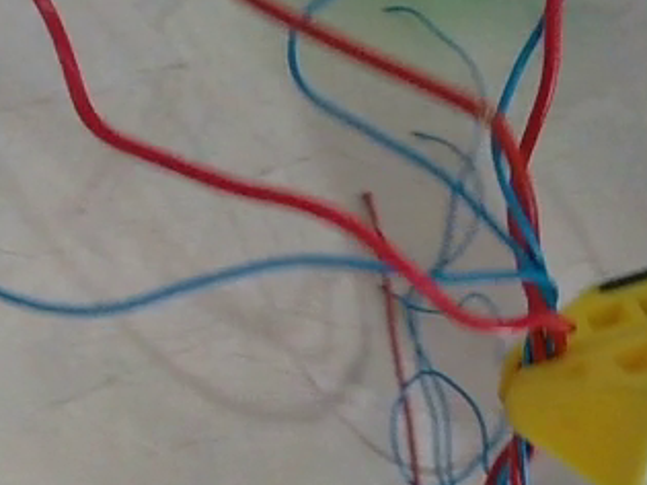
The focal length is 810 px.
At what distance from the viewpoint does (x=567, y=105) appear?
53.4cm

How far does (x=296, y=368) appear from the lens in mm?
332

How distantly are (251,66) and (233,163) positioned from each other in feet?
0.16

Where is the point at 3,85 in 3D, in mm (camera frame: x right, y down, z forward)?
(-108, -53, 278)

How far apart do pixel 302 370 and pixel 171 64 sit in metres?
0.13

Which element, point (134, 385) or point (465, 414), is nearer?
point (134, 385)

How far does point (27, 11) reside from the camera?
11.47 inches

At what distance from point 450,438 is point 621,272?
0.699ft

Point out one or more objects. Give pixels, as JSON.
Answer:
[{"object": "cables", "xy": [276, 190]}]

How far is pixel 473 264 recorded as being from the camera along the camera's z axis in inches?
16.89

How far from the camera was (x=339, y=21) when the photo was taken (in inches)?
15.82

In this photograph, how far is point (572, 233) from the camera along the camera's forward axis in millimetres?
502

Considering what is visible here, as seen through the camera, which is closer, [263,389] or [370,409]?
[263,389]

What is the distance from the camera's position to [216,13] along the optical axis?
351 mm

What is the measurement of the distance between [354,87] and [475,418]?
17.3 centimetres

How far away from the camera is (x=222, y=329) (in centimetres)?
31.3

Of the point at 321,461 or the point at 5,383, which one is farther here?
the point at 321,461

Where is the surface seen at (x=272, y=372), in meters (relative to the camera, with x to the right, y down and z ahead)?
(-0.021, 0.053, 0.324)
